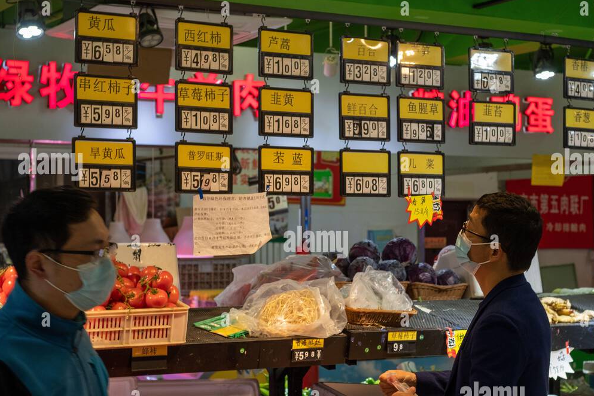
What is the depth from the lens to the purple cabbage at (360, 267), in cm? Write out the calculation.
Opposite edges: (347, 275), (377, 261)
True size parallel to the image plane ≈ 20.2 cm
Size in the image = √((377 − 347)² + (275 − 261)²) = 33 px
Focal length ≈ 790 px
Distance from the camera = focal length × true size / size in the image = 790 × 20.2 / 33 = 483.6 cm
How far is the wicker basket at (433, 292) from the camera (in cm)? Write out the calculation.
Opposite edges: (407, 292), (465, 292)
True size parallel to the image plane ≈ 37.5 cm
Size in the image = 465 − 407 = 58 px
Distance from the camera = focal length × true size / size in the image = 790 × 37.5 / 58 = 510.8 cm
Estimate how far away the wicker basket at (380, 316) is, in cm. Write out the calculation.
Opposite edges: (345, 311), (415, 313)
True size parallel to the image plane ≈ 34.9 cm
Size in the image = √((415 − 345)² + (313 − 311)²) = 70 px
Distance from the camera = focal length × true size / size in the image = 790 × 34.9 / 70 = 393.9 cm
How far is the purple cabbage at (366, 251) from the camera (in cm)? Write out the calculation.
Opposite edges: (348, 253), (380, 253)
True size parallel to the image plane ≈ 20.6 cm
Size in the image = 380 − 348 = 32 px
Distance from the camera = focal length × true size / size in the image = 790 × 20.6 / 32 = 508.6 cm
